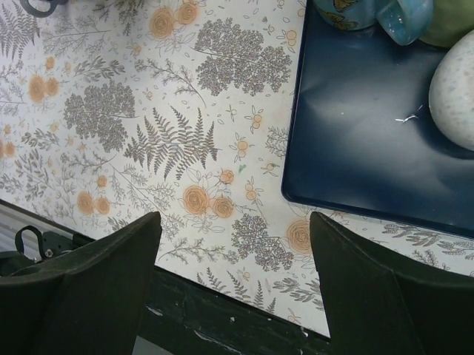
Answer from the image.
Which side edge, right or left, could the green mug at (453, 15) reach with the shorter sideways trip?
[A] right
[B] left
[A] right
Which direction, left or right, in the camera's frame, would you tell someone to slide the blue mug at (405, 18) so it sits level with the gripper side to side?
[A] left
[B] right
[A] left
